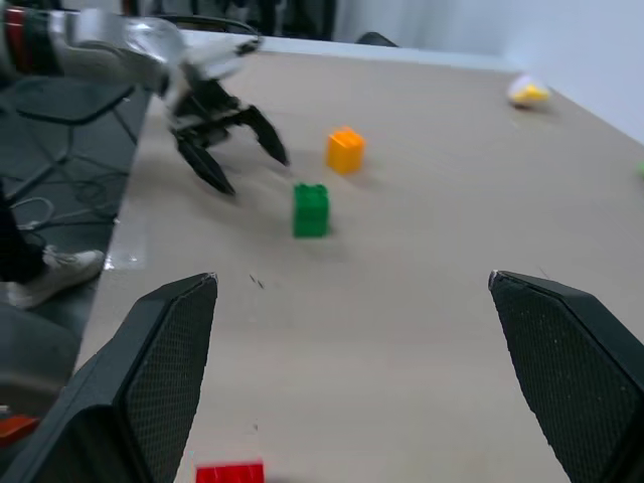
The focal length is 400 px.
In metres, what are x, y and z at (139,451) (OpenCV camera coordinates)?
(-0.027, 0.032, 0.061)

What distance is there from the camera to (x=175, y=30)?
39.6 cm

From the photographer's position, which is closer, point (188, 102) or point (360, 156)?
point (188, 102)

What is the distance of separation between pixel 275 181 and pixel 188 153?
0.091 metres

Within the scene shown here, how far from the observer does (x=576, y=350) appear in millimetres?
70

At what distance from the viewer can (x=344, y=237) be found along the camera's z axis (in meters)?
0.366

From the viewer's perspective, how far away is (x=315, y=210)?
0.340 meters

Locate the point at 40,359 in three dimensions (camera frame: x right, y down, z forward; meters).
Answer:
(-0.298, 0.128, 0.423)

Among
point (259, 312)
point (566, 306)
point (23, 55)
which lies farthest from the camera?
point (23, 55)

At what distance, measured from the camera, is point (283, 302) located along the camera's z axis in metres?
0.298

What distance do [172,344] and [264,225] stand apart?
0.294 meters

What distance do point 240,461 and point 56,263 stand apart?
1.190 m

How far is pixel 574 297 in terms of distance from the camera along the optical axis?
76 mm

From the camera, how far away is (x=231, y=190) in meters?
0.387

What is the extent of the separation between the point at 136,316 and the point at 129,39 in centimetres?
38.6

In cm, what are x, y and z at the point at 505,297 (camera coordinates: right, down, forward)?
(4.4, 1.3, 9.4)

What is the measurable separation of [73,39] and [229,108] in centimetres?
14.7

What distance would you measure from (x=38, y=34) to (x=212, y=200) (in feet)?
0.683

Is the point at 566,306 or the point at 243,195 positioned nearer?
the point at 566,306

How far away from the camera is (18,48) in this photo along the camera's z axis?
35.1 centimetres

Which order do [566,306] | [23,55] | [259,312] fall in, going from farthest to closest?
[23,55]
[259,312]
[566,306]

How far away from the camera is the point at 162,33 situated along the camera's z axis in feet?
1.260

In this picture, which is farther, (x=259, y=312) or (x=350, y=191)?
(x=350, y=191)
